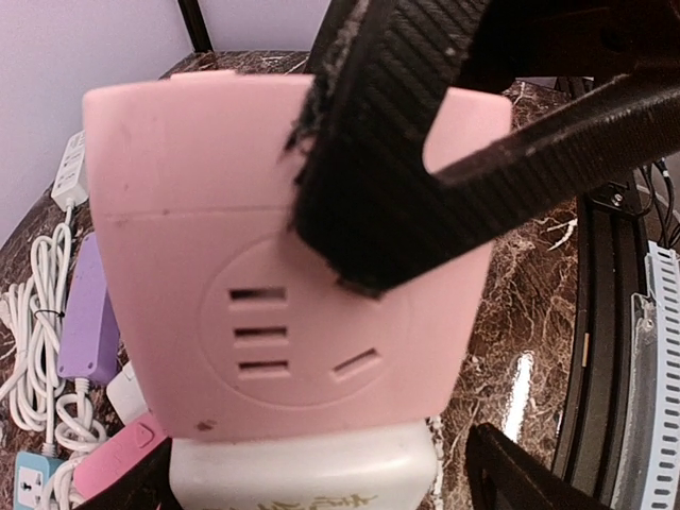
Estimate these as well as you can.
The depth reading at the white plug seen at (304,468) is 5.9 cm.
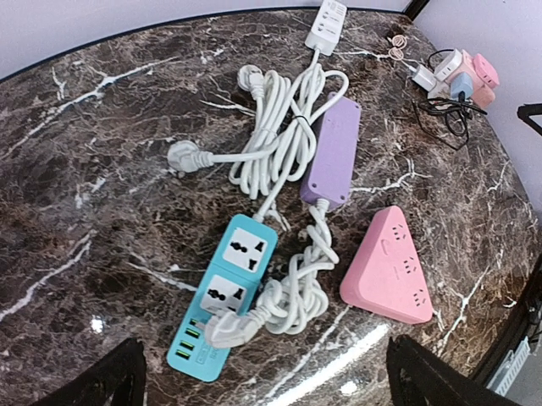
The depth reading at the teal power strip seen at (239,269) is 26.1 cm.
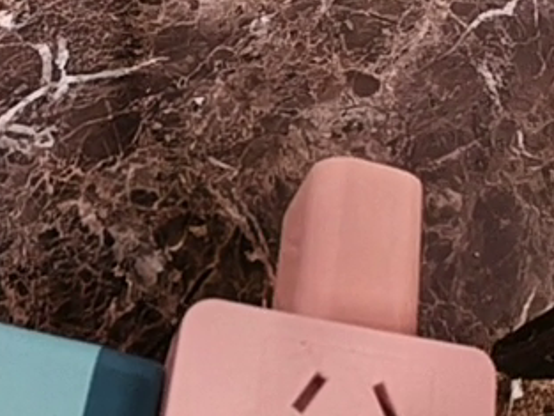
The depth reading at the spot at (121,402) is 10.1 cm.
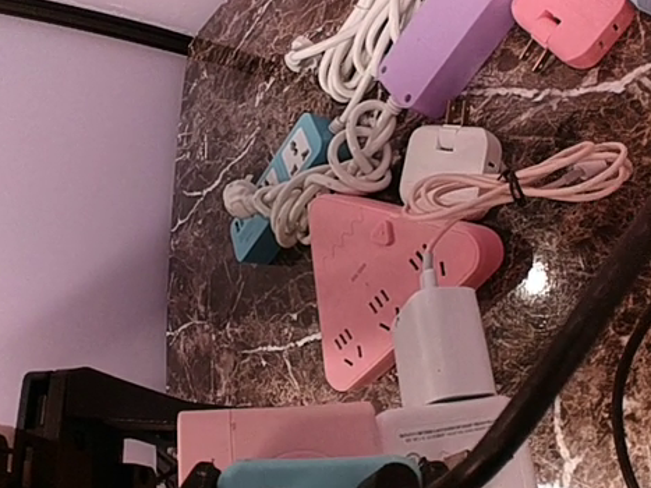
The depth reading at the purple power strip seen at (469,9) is 25.4 cm.
